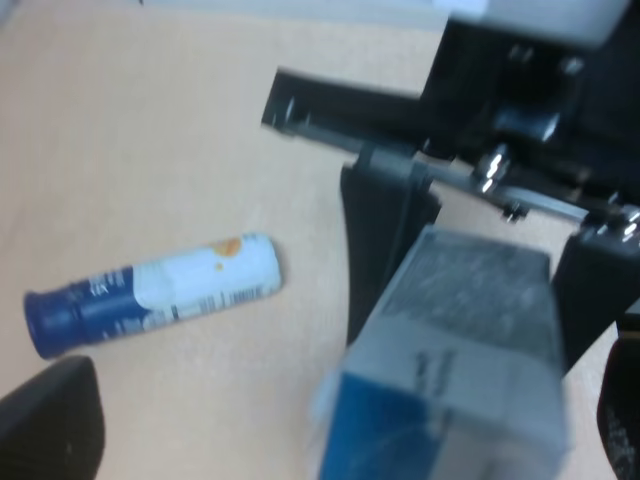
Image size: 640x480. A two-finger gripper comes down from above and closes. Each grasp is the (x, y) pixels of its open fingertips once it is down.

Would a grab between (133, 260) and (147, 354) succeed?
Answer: Yes

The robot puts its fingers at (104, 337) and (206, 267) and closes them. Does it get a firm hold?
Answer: No

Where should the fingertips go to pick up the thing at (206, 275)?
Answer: [[146, 254], [169, 352]]

